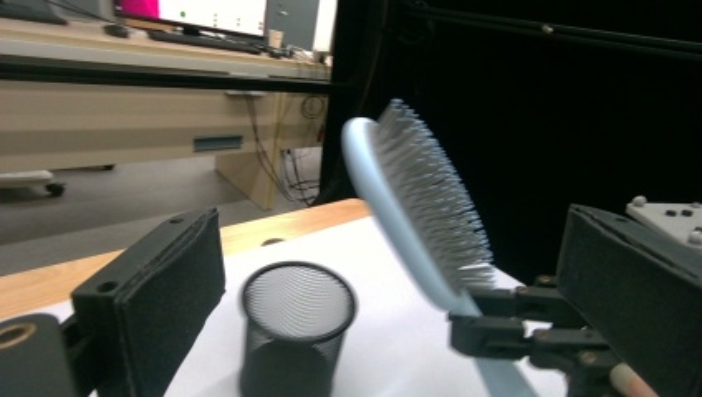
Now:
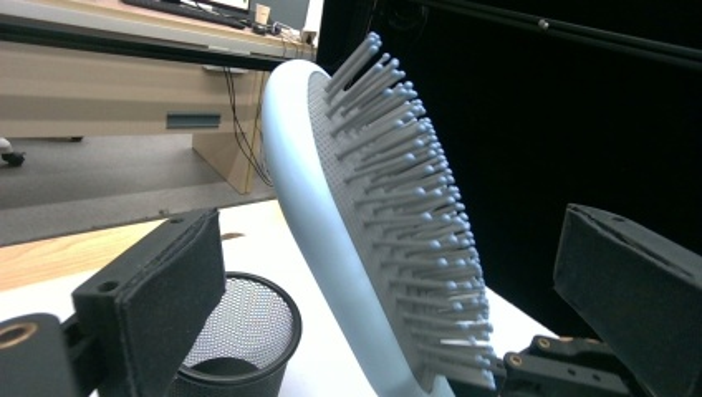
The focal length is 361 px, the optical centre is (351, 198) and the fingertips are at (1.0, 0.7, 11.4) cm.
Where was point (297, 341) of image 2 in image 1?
[354, 313]
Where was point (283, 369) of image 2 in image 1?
[343, 337]
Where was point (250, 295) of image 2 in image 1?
[307, 279]
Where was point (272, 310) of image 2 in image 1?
[329, 290]
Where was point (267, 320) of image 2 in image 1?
[325, 298]
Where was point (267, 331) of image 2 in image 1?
[326, 308]
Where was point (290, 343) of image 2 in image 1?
[348, 315]
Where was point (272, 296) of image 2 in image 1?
[328, 280]
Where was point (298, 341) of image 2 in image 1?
[356, 312]
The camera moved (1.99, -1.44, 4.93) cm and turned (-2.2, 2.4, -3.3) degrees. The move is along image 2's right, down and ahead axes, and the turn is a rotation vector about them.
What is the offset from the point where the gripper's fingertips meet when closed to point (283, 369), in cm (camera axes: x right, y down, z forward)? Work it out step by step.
In image 1: (343, 337)
Lens distortion: small
Corrected for the turn = (343, 337) rotated by (2.2, -2.4, 3.3) degrees = (321, 320)
Parallax in y = 320 - 369 = -49 px
Pixels from centre = 320 - 198 = 122 px
Depth = (focal length * move down - pixels from centre * move ahead) / parallax = (361 * (-1.44) - 122 * 4.93) / (-49) = (-519.84 - 601.46) / (-49) = -1121.3 / (-49) = 22.9 cm
Right of the camera: about -4.3 cm
Down from the camera: about 11.0 cm
Offset = (right, down, depth) - fingertips = (-4.3, 11.0, 22.9) - (1.0, 0.7, 11.4) = (-5.3, 10.3, 11.5) cm
Between the fingers? no
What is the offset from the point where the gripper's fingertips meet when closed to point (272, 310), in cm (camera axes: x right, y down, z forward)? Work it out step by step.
In image 1: (329, 290)
Lens distortion: small
Corrected for the turn = (329, 290) rotated by (2.2, -2.4, 3.3) degrees = (309, 274)
Parallax in x = 309 - 272 = 37 px
Pixels from centre = 309 - 351 = -42 px
Depth = (focal length * move right - pixels from centre * move ahead) / parallax = (361 * 1.99 - (-42) * 4.93) / 37 = (718.39 - (-207.06)) / 37 = 925.45 / 37 = 25.0 cm
Right of the camera = (x - centre x) * depth / focal length = (272 - 351) * 25.0 / 361 = -5.5 cm
Down from the camera = (y - centre y) * depth / focal length = (310 - 198) * 25.0 / 361 = 7.8 cm
Offset = (right, down, depth) - fingertips = (-5.5, 7.8, 25.0) - (1.0, 0.7, 11.4) = (-6.5, 7.1, 13.6) cm
Between the fingers? no
